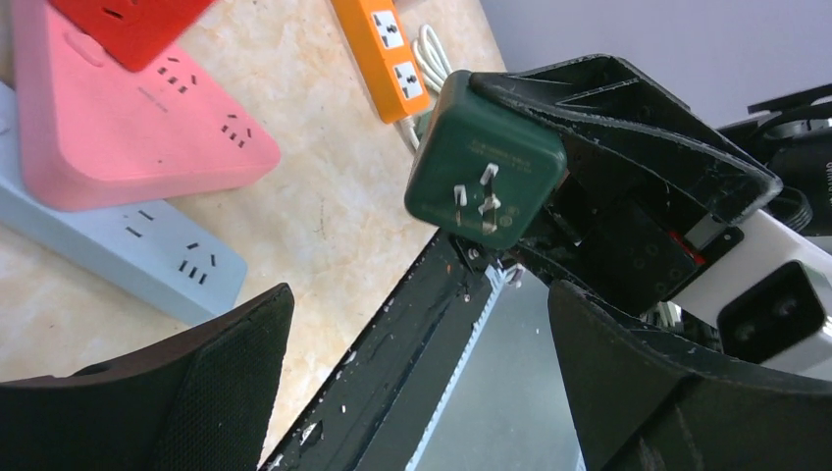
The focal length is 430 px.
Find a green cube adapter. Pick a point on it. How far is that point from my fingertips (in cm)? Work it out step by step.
Where the fingertips would meet: at (422, 290), depth ≈ 14.9 cm
Green cube adapter: at (490, 166), depth ≈ 17.1 cm
Ahead = object depth - fingertip depth = 17.1 - 14.9 = 2.2 cm
Right of the fingertips ≈ 2.7 cm
Down from the fingertips ≈ -4.7 cm
Total distance = √(ahead² + right² + down²) = √(2.2² + 2.7² + (-4.7)²) = 5.8 cm
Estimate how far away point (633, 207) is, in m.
0.21
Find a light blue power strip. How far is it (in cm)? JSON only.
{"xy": [136, 242], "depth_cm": 20.8}
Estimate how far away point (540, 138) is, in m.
0.17
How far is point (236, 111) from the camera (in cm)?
26.6
